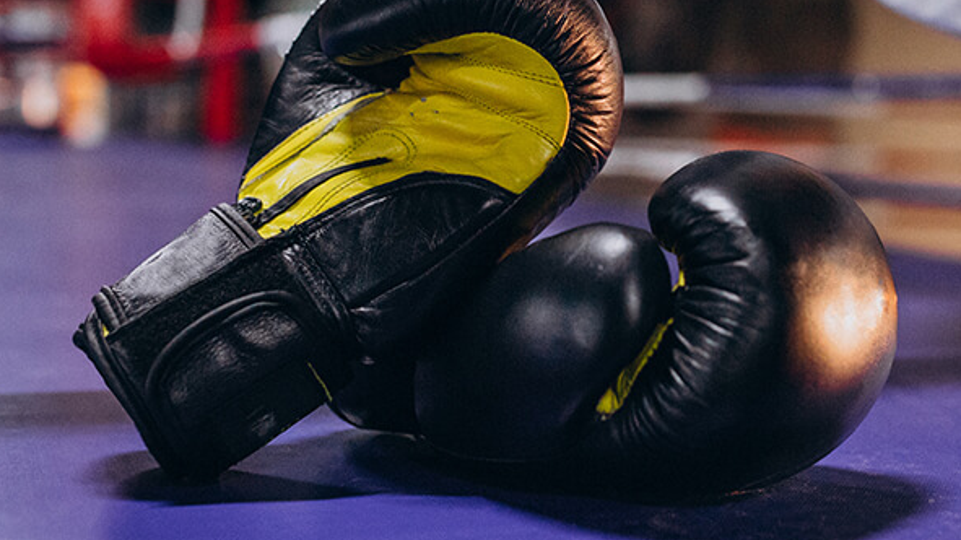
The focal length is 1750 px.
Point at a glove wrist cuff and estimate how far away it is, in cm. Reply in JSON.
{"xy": [217, 342], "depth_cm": 79.7}
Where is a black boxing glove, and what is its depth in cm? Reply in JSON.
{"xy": [366, 192], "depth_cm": 82.5}
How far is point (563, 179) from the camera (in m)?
0.846
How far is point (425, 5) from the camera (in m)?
0.783
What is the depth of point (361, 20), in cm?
78.9
